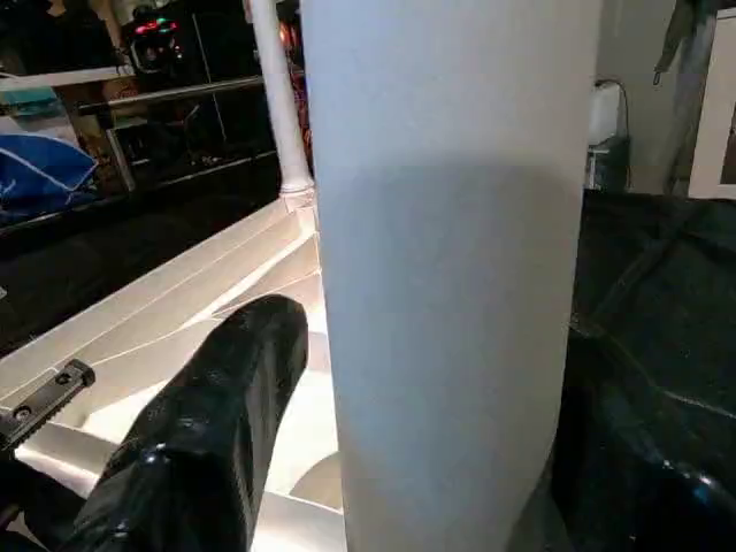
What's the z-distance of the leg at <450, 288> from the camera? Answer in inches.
2.2 in
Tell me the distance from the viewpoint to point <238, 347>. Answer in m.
0.072 m
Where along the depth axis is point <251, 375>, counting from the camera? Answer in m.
0.066 m
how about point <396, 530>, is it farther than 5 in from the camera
No
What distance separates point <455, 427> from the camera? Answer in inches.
2.5 in
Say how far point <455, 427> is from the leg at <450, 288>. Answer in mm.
21 mm
